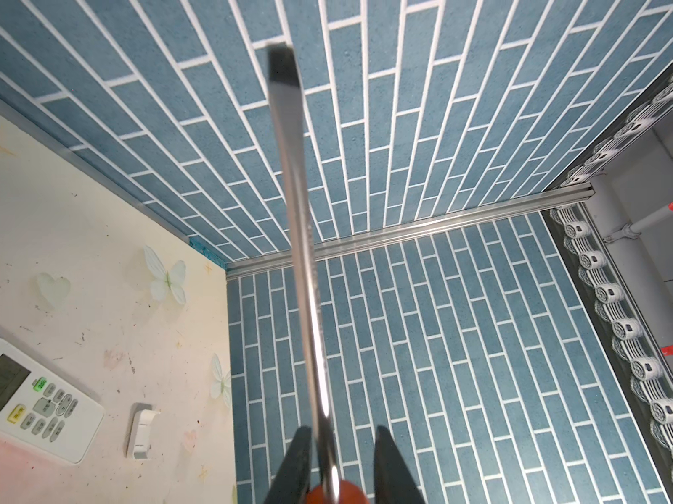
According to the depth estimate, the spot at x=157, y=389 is 41 centimeters from the camera.
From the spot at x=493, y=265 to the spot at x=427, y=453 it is 44 centimeters.
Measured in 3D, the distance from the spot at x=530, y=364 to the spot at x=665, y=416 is 26 centimeters.
